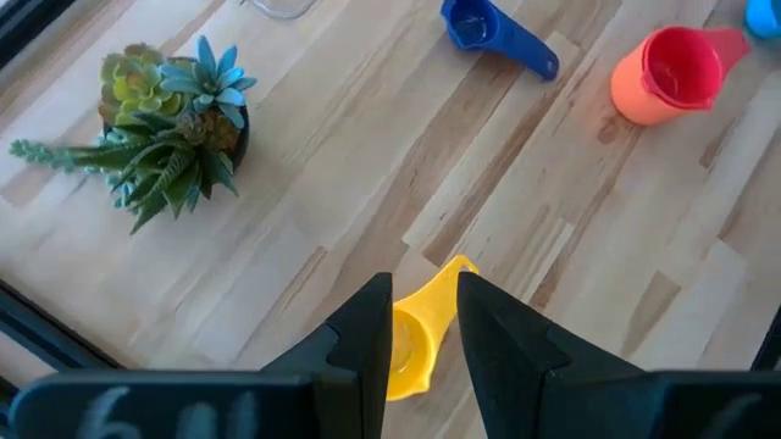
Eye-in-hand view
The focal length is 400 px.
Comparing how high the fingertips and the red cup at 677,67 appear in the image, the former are lower.
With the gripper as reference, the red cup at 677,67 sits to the right.
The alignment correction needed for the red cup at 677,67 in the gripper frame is 27.6 cm right and 6.9 cm up.
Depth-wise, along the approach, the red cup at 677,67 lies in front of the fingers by 32.9 cm.
